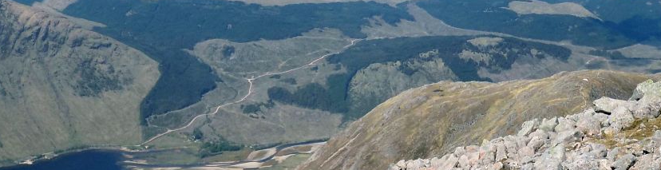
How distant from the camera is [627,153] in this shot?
4518cm

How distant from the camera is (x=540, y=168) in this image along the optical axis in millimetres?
47562

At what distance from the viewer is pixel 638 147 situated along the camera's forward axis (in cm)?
4729

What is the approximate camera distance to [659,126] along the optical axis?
191ft

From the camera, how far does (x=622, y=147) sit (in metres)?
50.6

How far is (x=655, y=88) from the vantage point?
70.6 metres

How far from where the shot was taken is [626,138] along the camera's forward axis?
55832 mm

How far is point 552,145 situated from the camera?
2300 inches

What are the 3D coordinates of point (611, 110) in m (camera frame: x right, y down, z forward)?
(25.26, 2.36, 66.37)

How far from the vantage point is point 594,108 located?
71.8 metres
